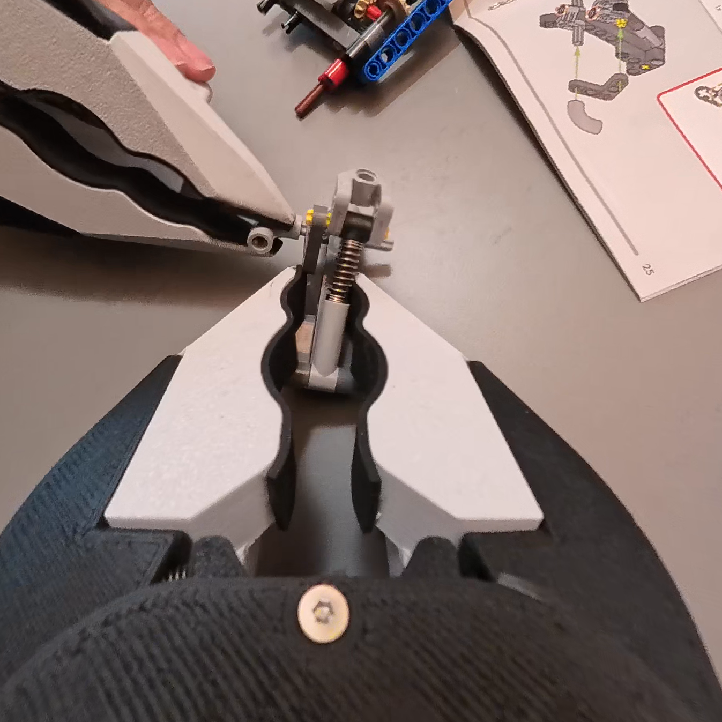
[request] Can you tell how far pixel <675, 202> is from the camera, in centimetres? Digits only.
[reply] 15.3
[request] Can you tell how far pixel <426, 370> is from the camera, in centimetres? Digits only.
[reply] 9.3
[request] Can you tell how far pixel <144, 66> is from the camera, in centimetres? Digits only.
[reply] 9.7
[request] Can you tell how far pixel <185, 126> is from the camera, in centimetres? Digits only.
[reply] 10.6
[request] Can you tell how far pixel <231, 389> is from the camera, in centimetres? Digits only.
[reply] 8.5
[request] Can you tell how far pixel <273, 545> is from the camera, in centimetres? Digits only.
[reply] 14.2
